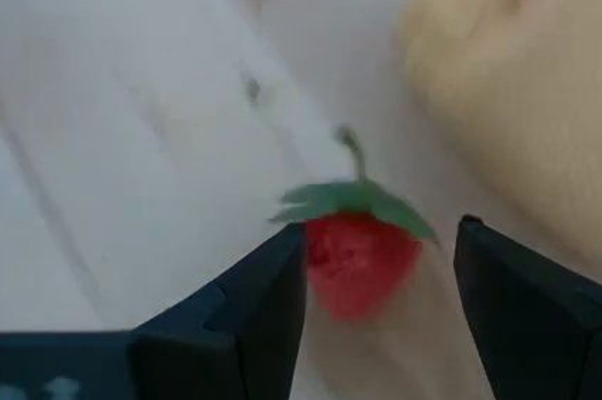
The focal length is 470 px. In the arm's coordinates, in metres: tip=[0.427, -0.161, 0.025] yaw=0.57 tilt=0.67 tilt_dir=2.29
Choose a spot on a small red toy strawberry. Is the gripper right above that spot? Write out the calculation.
Small red toy strawberry: pixel (366, 229)
Where the gripper would land: (379, 248)
Error right in the picture ≈ -0.003 m
Error up in the picture ≈ 0.005 m
Picture right, in the arm's axes = (cos(yaw), sin(yaw)) = (cos(0.57), sin(0.57)) = (0.842, 0.540)
Picture up, in the arm's axes = (-sin(yaw), cos(yaw)) = (-0.540, 0.842)
Move = error right × picture right + error up × picture up = -0.003 × (0.842, 0.540) + 0.005 × (-0.540, 0.842) = (-0.005, 0.003) m
Goal = tip + move = (0.427, -0.161) + (-0.005, 0.003) = (0.422, -0.158) m
Distance to move = √((-0.005)² + 0.003²) = 0.006 m
Lined up (within 0.02 m)? 0.006 < 0.02, so yes
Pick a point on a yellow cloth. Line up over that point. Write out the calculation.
Yellow cloth: pixel (595, 20)
Where the gripper would land: (379, 248)
Error right in the picture ≈ 0.059 m
Error up in the picture ≈ 0.056 m
Picture right, in the arm's axes = (cos(yaw), sin(yaw)) = (cos(0.57), sin(0.57)) = (0.842, 0.540)
Picture up, in the arm's axes = (-sin(yaw), cos(yaw)) = (-0.540, 0.842)
Move = error right × picture right + error up × picture up = 0.059 × (0.842, 0.540) + 0.056 × (-0.540, 0.842) = (0.019, 0.079) m
Goal = tip + move = (0.427, -0.161) + (0.019, 0.079) = (0.446, -0.082) m
Distance to move = √(0.019² + 0.079²) = 0.081 m
Lined up before moving (within 0.02 m)? 0.081 ≥ 0.02, so no
